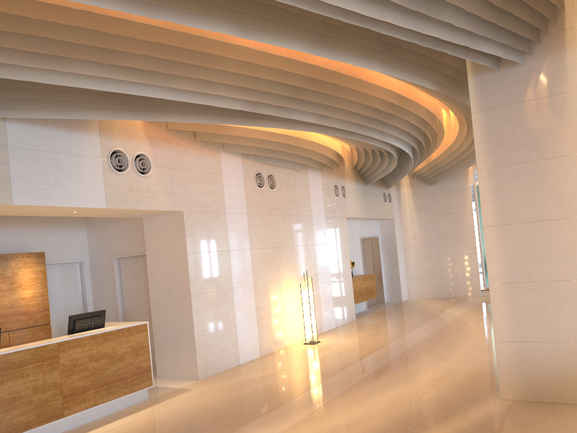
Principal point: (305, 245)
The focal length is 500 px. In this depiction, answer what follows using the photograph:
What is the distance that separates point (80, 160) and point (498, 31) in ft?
16.2

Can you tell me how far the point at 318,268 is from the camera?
440 inches

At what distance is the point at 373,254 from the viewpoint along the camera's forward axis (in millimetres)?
15799

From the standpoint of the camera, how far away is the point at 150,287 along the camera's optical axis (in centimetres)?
808

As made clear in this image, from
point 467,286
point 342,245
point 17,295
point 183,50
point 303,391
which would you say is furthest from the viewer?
point 467,286

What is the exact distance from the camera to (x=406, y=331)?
10.2 metres

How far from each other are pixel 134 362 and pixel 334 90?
4.41 meters

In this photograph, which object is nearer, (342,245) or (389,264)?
(342,245)

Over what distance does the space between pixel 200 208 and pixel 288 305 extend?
9.75 ft

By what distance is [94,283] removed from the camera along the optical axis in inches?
358

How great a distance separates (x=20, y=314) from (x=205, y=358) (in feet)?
9.41

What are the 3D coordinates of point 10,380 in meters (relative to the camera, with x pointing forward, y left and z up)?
(5.23, 3.09, -1.41)

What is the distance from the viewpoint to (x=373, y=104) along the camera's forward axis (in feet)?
23.3

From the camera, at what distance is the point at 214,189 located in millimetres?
8341

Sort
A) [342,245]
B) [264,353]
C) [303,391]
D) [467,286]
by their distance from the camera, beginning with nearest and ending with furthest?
[303,391]
[264,353]
[342,245]
[467,286]

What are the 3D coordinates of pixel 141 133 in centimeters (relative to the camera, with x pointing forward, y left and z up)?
(708, 233, 158)

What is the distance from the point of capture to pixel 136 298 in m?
8.68

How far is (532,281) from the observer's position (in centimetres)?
521

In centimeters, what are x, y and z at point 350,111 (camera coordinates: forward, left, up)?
(712, -64, 191)

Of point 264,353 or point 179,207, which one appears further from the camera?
point 264,353

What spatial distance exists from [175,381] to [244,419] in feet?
8.37

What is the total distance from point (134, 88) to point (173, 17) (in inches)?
62.5
